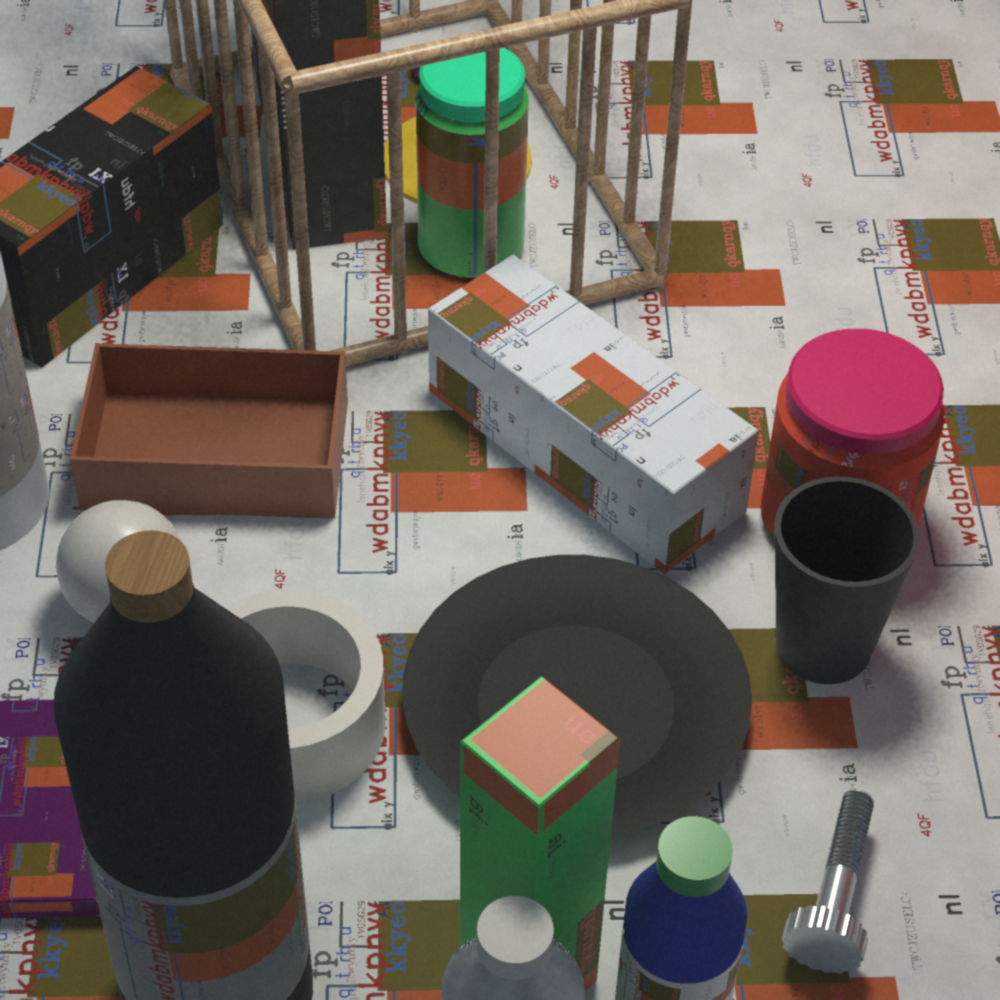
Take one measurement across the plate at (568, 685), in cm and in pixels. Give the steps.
Actual size ~ 17.7 cm
Edge pixels: (411, 646), (747, 730)
Size in the image = sqrt((747 - 411)**2 + (730 - 646)**2) = 346 px
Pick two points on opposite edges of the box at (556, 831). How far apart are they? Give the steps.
Actual size ~ 6.4 cm
Edge pixels: (460, 823), (610, 837)
Size in the image = sqrt((610 - 460)**2 + (837 - 823)**2) = 151 px
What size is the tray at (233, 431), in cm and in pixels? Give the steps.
Actual size ~ 14.5 cm
Edge pixels: (77, 426), (343, 435)
Size in the image = sqrt((343 - 77)**2 + (435 - 426)**2) = 266 px
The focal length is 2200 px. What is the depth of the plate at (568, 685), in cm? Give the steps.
Distance from the camera = focal length * actual size / size in the image = 2200 * 17.7 / 346 = 112.5 cm
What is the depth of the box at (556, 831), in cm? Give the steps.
Distance from the camera = focal length * actual size / size in the image = 2200 * 6.4 / 151 = 93.2 cm
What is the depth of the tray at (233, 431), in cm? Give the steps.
Distance from the camera = focal length * actual size / size in the image = 2200 * 14.5 / 266 = 119.9 cm
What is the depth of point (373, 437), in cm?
125.2
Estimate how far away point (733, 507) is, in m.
1.20
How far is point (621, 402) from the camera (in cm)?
118.0
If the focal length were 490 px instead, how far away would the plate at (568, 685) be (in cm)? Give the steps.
Distance from the camera = focal length * actual size / size in the image = 490 * 17.7 / 346 = 25.1 cm
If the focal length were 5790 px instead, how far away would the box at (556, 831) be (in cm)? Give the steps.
Distance from the camera = focal length * actual size / size in the image = 5790 * 6.4 / 151 = 245.4 cm
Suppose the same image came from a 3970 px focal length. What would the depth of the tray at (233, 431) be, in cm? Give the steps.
Distance from the camera = focal length * actual size / size in the image = 3970 * 14.5 / 266 = 216.4 cm
